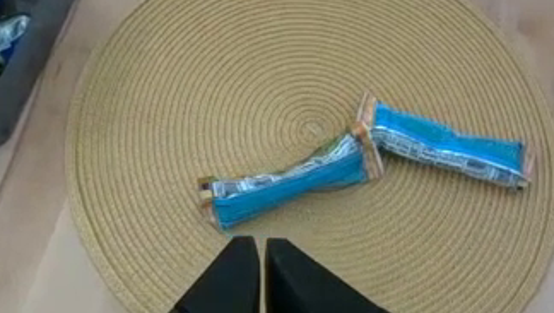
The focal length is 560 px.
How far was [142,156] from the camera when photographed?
397 millimetres

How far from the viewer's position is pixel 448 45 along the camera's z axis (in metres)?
0.474

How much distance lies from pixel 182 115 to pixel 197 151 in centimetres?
3.2

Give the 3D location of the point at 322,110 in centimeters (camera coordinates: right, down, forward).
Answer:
(3.3, -3.5, 43.4)

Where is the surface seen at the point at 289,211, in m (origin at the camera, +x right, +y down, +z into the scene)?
(0.008, 0.039, 0.395)

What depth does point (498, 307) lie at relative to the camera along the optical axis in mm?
391

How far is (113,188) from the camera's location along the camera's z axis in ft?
1.260

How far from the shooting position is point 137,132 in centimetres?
40.4

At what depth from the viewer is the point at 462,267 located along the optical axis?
15.68 inches

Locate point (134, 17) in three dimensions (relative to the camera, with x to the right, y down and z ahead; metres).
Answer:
(-0.117, -0.113, 0.443)

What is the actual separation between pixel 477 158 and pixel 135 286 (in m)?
0.256

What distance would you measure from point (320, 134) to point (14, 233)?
0.761ft

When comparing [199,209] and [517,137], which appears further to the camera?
[517,137]

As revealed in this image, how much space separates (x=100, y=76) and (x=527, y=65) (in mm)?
345

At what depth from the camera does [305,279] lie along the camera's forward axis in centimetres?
8.7

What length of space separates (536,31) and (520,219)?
0.569 ft

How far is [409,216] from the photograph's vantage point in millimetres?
407

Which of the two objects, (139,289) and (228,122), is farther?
(228,122)

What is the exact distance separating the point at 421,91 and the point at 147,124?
0.215 m

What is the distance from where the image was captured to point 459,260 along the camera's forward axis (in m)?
0.400
